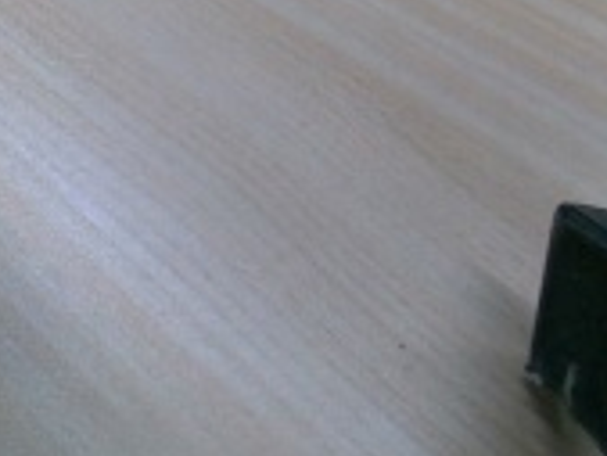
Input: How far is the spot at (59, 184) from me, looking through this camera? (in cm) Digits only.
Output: 11.1
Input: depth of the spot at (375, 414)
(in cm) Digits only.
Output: 10.4
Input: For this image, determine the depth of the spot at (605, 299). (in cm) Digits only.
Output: 8.4
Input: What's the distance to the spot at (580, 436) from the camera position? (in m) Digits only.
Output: 0.107
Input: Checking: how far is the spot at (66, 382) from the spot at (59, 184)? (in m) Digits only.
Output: 0.030
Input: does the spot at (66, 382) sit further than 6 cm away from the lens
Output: yes
